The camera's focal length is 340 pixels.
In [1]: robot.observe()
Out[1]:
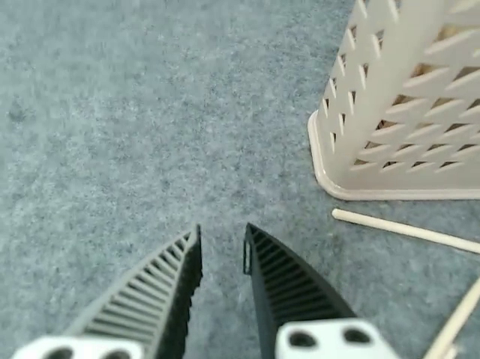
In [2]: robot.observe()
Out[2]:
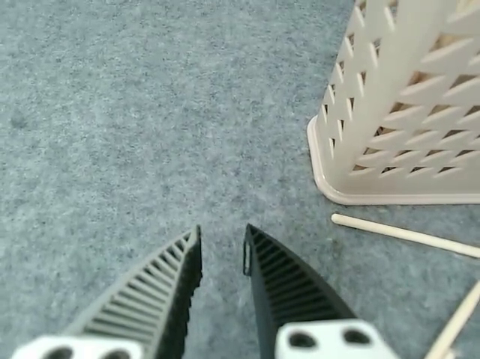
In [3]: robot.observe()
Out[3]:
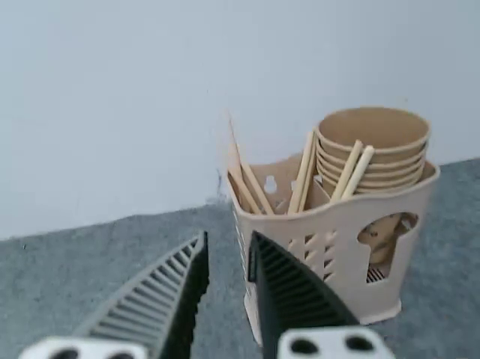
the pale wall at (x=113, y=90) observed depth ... 418 mm
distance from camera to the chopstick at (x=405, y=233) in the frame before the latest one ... 187 mm
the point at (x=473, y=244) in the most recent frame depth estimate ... 352 mm
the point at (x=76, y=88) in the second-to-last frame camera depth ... 259 mm
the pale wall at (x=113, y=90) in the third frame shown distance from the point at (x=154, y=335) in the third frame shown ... 395 mm
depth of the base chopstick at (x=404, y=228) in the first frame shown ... 189 mm
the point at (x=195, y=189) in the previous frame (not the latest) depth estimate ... 213 mm
